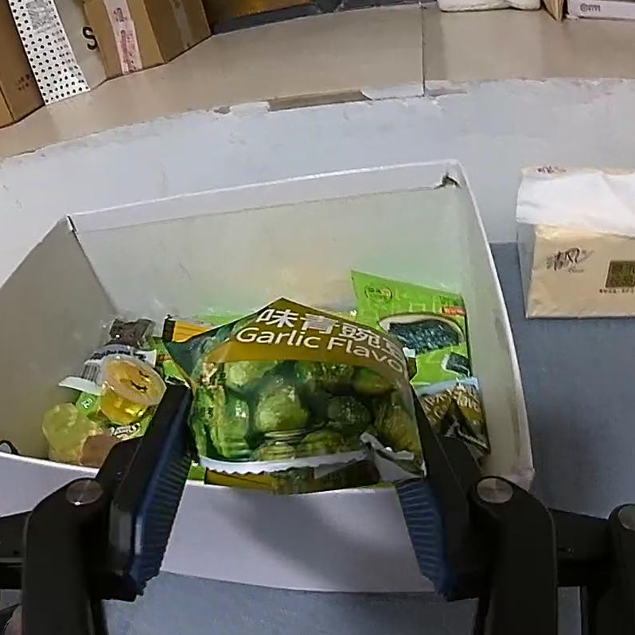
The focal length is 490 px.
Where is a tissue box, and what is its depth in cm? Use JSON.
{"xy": [609, 243], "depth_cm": 25.5}
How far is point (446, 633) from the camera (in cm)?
17.2
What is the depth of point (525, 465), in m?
0.119
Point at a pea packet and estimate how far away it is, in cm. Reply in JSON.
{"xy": [428, 319], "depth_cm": 29.7}
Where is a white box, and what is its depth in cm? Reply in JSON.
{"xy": [224, 251], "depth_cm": 33.7}
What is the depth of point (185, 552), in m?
0.190
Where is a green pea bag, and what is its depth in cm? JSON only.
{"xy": [295, 387], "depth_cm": 9.4}
